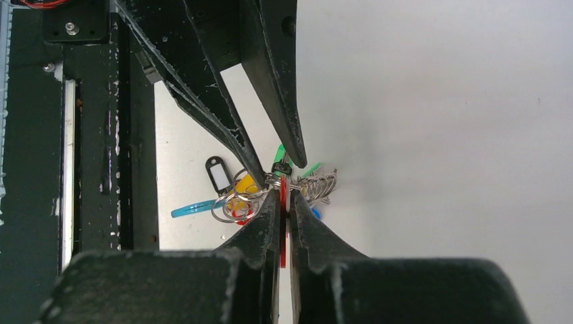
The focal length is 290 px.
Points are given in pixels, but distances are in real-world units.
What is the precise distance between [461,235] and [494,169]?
0.102 m

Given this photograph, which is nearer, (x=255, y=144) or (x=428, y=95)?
(x=255, y=144)

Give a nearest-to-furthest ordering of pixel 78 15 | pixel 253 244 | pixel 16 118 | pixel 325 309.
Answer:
1. pixel 325 309
2. pixel 253 244
3. pixel 16 118
4. pixel 78 15

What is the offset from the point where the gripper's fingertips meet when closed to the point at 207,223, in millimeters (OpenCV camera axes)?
(-91, 52, 182)

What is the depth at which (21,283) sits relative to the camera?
0.295 m

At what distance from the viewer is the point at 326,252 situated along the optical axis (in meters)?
0.077

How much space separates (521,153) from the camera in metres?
0.391

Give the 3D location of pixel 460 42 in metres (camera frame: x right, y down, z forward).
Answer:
(0.244, -0.170, 0.409)

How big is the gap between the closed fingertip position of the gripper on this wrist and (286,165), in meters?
0.203

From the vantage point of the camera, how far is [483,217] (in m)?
0.370

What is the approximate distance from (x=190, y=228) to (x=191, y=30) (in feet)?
0.850

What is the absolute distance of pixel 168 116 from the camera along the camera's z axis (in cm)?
34.6

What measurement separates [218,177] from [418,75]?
0.297 metres

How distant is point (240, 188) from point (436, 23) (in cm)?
35.9

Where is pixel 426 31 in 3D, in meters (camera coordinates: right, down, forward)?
(0.194, -0.185, 0.406)

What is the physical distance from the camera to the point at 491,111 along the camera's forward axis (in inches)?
15.61

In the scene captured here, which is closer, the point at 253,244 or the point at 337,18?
the point at 253,244

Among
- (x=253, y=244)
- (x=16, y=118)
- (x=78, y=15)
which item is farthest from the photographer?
(x=78, y=15)

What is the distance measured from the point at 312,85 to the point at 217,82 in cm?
25.8

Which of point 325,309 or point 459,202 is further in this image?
point 459,202

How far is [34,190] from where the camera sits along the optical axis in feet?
1.021

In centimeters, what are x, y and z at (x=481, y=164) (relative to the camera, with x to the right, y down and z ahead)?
(25.5, 0.3, 38.2)

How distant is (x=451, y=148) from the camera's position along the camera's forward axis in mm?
381

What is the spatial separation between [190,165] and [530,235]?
17.28 inches

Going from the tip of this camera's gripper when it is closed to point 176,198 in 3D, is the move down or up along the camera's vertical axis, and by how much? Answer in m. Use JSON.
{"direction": "down", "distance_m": 0.024}

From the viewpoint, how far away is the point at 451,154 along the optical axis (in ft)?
1.245

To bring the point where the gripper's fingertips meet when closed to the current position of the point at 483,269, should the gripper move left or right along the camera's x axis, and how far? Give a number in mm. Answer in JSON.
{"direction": "right", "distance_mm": 24}
